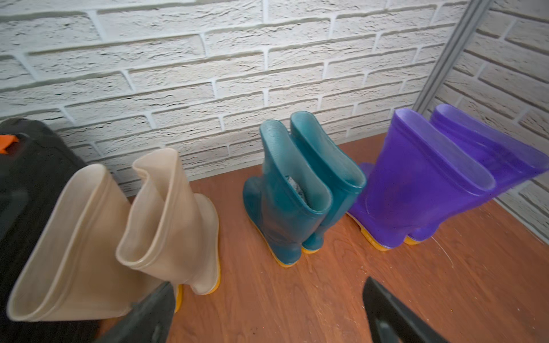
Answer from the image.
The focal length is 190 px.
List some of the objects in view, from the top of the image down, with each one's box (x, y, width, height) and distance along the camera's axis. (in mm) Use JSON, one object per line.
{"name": "purple rubber boot", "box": [348, 109, 147, 142], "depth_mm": 299}
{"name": "teal rubber boot", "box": [291, 111, 75, 143], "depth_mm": 253}
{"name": "teal rubber boot", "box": [243, 120, 89, 147], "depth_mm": 257}
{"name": "beige rubber boot", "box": [116, 148, 104, 147], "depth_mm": 230}
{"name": "beige rubber boot", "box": [7, 164, 155, 157], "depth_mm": 195}

